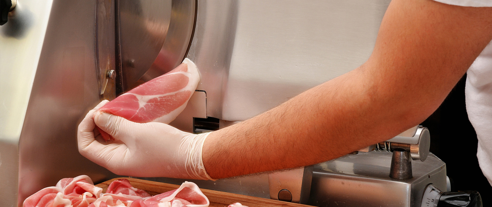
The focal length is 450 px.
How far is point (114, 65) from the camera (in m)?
0.669
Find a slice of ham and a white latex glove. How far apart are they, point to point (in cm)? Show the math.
Slice of ham: at (156, 97), depth: about 63.2 cm
White latex glove: at (141, 148), depth: about 58.1 cm
Gap across the image: about 6.6 cm
Depth gap = 63.2 - 58.1 = 5.1 cm
Distance = sqrt(gap across the image^2 + depth gap^2) = sqrt(6.6^2 + 5.1^2) = 8.3 cm
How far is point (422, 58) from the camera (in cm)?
39.6
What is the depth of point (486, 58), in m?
0.482
